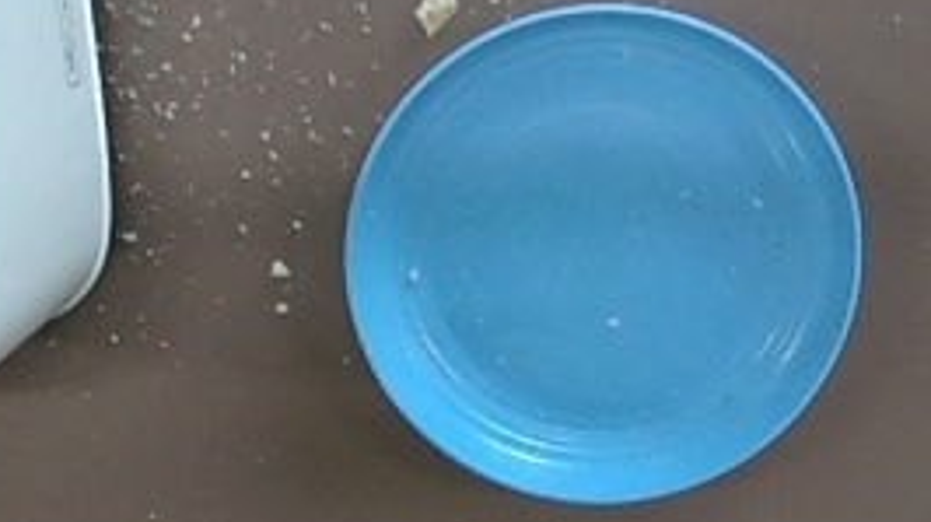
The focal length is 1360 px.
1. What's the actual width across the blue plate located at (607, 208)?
0.197 m or so.
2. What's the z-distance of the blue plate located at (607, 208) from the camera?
Estimated at 0.534 m.
